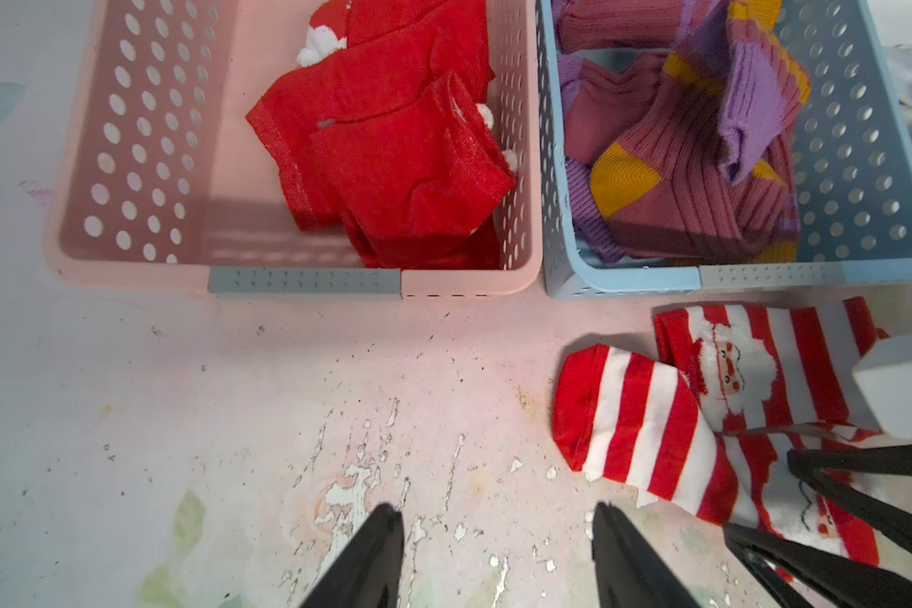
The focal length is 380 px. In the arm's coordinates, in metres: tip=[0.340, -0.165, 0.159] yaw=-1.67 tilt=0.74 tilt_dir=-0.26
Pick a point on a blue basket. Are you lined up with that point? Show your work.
Blue basket: pixel (869, 225)
Spot straight below the gripper: (464, 440)
Gap right in the picture ~ 0.242 m
Gap up in the picture ~ 0.120 m
Picture right, in the arm's axes = (cos(yaw), sin(yaw)) = (cos(-1.67), sin(-1.67)) = (-0.099, -0.995)
Picture up, in the arm's axes = (-sin(yaw), cos(yaw)) = (0.995, -0.099)
Move = gap right * picture right + gap up * picture up = 0.242 * (-0.099, -0.995) + 0.120 * (0.995, -0.099) = (0.095, -0.253) m
Target = tip + move = (0.340, -0.165) + (0.095, -0.253) = (0.435, -0.418) m
Length of the move = sqrt(0.095**2 + (-0.253)**2) = 0.270 m
Lined up (within 0.02 m)? 0.270 >= 0.02, so no
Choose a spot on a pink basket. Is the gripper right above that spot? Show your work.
Pink basket: pixel (171, 213)
Spot straight below the gripper: (464, 440)
Gap right in the picture ~ -0.171 m
Gap up in the picture ~ 0.120 m
Picture right, in the arm's axes = (cos(yaw), sin(yaw)) = (cos(-1.67), sin(-1.67)) = (-0.099, -0.995)
Picture up, in the arm's axes = (-sin(yaw), cos(yaw)) = (0.995, -0.099)
Move = gap right * picture right + gap up * picture up = -0.171 * (-0.099, -0.995) + 0.120 * (0.995, -0.099) = (0.136, 0.158) m
Target = tip + move = (0.340, -0.165) + (0.136, 0.158) = (0.476, -0.007) m
Length of the move = sqrt(0.136**2 + 0.158**2) = 0.208 m
Lined up (within 0.02 m)? 0.208 >= 0.02, so no
